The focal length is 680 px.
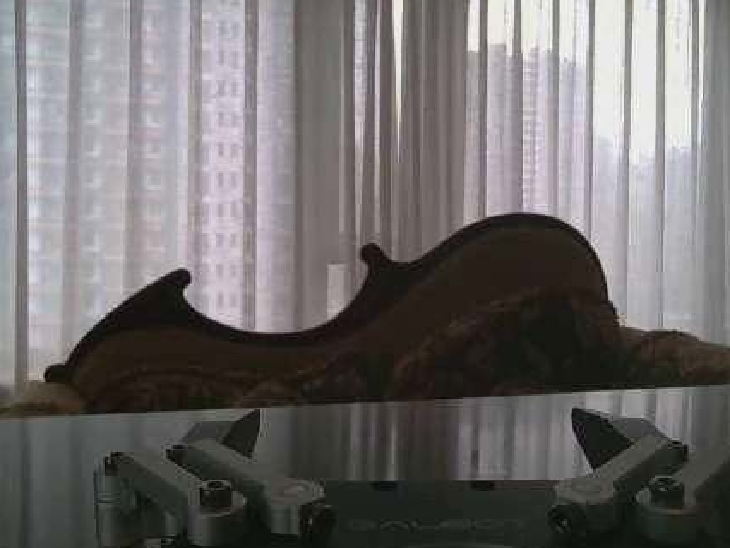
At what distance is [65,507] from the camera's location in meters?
0.450

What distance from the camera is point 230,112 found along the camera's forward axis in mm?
2473

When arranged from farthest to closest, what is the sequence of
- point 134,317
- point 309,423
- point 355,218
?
point 355,218 → point 134,317 → point 309,423

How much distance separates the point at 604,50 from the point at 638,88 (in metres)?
0.229

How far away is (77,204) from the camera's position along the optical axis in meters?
2.359

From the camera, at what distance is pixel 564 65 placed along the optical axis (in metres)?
2.820

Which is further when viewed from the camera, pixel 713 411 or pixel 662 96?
pixel 662 96

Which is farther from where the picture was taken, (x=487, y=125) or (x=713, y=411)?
(x=487, y=125)

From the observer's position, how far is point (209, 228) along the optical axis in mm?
2475

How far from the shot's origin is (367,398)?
1.793 metres

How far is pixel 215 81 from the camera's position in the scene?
245.6cm

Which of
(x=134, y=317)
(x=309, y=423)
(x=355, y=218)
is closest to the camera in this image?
(x=309, y=423)

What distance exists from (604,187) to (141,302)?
1987mm

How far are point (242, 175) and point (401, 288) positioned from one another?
82.0 centimetres

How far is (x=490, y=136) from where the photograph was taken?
2.751 metres

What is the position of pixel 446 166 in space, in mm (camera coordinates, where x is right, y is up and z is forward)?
(327, 432, 2707)

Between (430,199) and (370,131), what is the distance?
360 mm

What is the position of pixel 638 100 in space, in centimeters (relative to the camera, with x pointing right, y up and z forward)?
(119.6, 76.3, 290.9)

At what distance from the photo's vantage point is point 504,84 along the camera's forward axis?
9.053ft

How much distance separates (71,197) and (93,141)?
0.693ft

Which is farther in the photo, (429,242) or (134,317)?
(429,242)

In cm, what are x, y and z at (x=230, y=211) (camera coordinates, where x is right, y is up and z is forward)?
(-49.3, 23.1, 249.0)

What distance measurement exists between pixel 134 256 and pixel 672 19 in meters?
2.489
